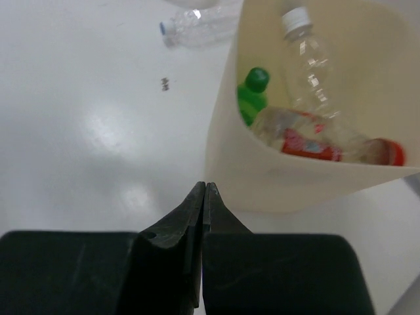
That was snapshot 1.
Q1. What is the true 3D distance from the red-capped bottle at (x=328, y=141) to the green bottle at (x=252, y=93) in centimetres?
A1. ~15.7 centimeters

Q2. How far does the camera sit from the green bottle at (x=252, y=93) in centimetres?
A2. ~36.1 centimeters

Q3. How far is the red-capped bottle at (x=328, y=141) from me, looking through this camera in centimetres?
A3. ~23.2 centimeters

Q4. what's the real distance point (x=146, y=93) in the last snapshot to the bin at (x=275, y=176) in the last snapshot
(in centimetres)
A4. ~33.7 centimeters

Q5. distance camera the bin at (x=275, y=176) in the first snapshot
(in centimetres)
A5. ~24.2 centimeters

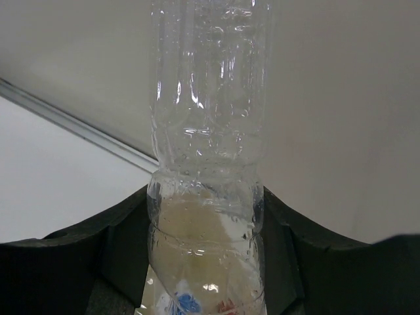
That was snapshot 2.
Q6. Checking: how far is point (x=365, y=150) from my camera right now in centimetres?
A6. ~39.8 centimeters

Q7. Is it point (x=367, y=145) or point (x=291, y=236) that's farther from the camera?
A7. point (x=367, y=145)

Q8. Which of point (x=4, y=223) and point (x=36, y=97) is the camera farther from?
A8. point (x=36, y=97)

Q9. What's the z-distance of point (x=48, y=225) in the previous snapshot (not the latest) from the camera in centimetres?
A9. ~37.5 centimeters

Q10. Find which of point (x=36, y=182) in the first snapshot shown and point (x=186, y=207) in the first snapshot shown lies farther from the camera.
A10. point (x=36, y=182) in the first snapshot shown

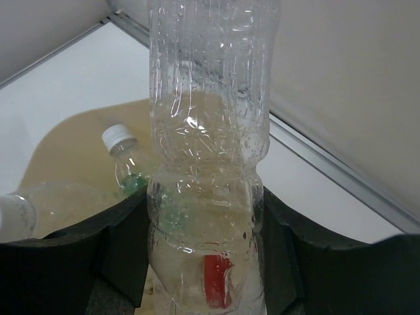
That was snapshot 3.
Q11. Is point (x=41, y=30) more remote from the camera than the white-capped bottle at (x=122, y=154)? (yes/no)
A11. yes

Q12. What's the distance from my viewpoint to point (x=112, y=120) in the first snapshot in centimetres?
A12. ~45.5 centimeters

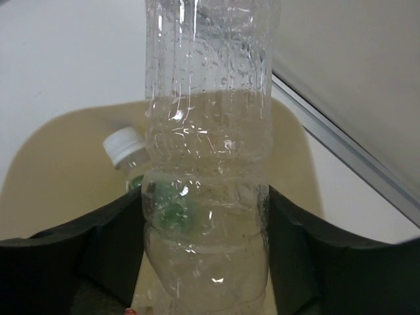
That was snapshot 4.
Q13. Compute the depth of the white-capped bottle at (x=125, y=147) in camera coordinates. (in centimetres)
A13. ~19.2 centimeters

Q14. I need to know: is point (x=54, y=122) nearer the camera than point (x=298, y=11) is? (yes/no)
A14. yes

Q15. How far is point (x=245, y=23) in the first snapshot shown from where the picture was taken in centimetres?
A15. ~27.3 centimeters

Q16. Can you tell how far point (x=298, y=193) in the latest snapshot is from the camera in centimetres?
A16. ~18.0 centimeters

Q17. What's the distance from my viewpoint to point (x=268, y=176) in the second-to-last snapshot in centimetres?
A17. ~48.0 centimeters

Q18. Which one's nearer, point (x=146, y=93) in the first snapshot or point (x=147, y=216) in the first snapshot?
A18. point (x=147, y=216) in the first snapshot

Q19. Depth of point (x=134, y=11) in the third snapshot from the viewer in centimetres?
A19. ~78.8 centimeters

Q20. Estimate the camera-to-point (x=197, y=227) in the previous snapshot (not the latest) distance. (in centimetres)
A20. ~11.6 centimeters

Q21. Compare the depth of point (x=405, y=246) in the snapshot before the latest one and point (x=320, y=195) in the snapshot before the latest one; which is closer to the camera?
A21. point (x=405, y=246) in the snapshot before the latest one

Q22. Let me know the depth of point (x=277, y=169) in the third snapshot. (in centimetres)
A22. ~48.5 centimeters

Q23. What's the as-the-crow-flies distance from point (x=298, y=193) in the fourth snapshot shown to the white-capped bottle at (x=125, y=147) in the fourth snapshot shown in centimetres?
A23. ~12.9 centimeters

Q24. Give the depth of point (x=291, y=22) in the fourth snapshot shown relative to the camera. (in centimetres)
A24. ~36.3 centimeters

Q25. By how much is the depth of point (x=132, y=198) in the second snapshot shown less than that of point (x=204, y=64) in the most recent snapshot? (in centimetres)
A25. 3.2 centimeters

